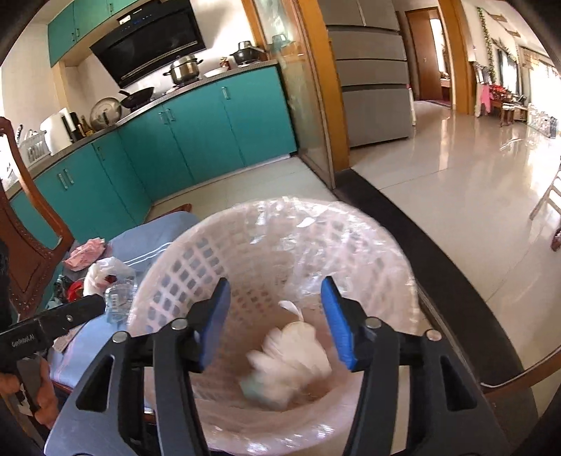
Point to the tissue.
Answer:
(291, 361)

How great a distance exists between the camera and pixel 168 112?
1.22 m

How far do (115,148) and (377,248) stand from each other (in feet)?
5.49

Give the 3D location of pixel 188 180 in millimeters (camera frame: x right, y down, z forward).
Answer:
(-700, -369, 1568)

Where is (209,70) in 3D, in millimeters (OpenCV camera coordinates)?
(-607, -1392, 1471)

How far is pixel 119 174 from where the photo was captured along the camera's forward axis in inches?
45.92

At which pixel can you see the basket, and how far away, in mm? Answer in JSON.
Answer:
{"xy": [267, 225], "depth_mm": 285}

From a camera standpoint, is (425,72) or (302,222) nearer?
(302,222)

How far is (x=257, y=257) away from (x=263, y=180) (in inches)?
48.01

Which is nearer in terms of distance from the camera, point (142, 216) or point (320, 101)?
point (320, 101)

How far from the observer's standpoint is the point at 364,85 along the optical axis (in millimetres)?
1224

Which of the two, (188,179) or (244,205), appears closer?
(244,205)

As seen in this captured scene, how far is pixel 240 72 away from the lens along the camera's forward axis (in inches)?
46.79

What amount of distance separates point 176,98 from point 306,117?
36.01 inches

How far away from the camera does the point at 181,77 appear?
4.083 ft

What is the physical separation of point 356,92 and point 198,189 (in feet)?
4.60

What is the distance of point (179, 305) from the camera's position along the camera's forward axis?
0.800ft

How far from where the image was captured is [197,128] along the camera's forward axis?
1.35 metres

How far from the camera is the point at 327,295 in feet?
0.34
